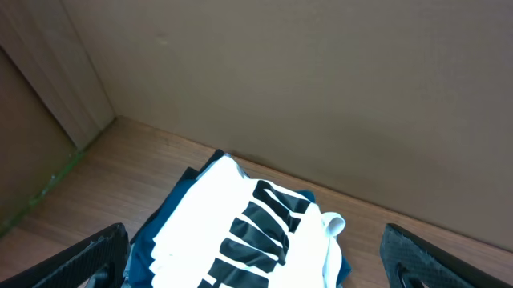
Is the white fabric seen at 193,233 located at the right of the gripper, in this picture? Write 1 for yes and 0 for no.
0

depth of the white fabric seen at 193,233
Depth: 334mm.

